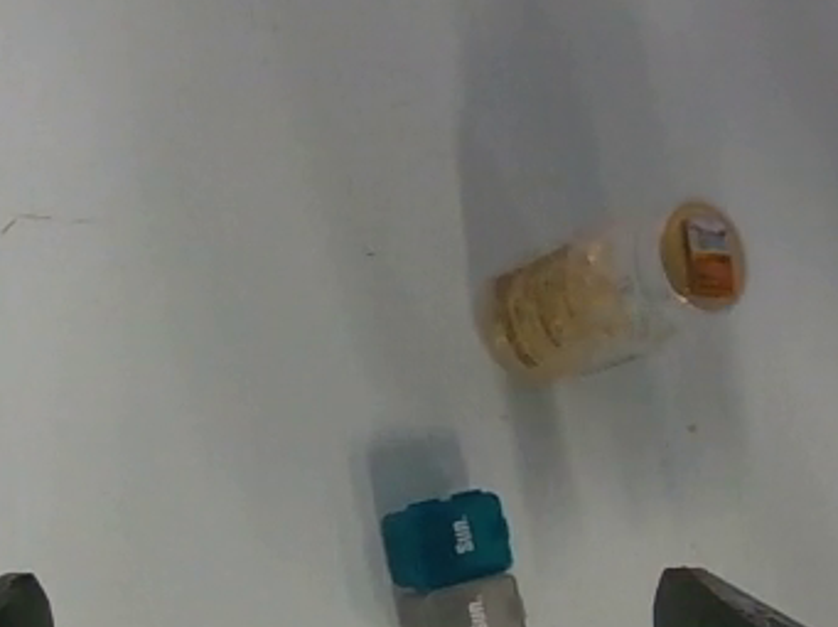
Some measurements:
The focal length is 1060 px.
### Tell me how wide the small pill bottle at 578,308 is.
0.044 metres.

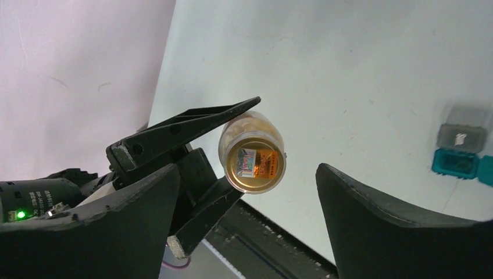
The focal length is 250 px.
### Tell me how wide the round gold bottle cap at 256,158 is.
0.038 metres.

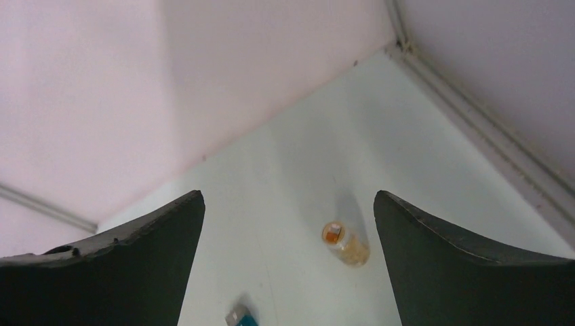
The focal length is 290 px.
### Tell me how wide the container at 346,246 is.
0.043 metres.

